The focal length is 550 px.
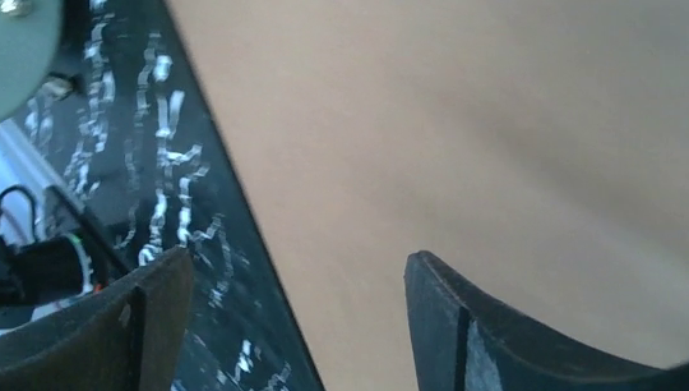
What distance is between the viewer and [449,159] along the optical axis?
0.239m

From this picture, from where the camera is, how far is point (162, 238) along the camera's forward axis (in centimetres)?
44.5

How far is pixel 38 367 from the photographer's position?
0.069 metres

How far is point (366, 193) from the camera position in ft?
0.903

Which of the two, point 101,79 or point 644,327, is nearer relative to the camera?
point 644,327

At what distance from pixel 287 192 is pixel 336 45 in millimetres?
89

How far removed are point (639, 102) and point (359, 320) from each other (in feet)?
0.563

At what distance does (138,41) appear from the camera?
41.7 cm

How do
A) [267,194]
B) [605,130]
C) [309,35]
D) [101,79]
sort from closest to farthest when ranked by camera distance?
1. [605,130]
2. [309,35]
3. [267,194]
4. [101,79]

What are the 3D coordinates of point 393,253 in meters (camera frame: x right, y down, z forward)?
(0.024, 0.028, 0.272)

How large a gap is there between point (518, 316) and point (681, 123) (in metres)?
0.122

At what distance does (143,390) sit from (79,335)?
31 mm

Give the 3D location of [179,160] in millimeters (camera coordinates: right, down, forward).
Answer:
(-123, -26, 407)

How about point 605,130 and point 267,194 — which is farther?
point 267,194

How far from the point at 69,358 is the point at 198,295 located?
35.9 cm

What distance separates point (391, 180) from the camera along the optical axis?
263 millimetres

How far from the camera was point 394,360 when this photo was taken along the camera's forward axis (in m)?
0.285

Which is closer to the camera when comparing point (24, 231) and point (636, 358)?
point (636, 358)

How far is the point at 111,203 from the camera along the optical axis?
495mm

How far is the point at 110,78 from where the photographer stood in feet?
1.495

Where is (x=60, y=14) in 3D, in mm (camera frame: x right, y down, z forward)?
(-239, -152, 453)

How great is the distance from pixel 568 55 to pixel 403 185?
0.091m

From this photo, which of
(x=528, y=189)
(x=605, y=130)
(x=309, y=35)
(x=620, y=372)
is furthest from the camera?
(x=309, y=35)
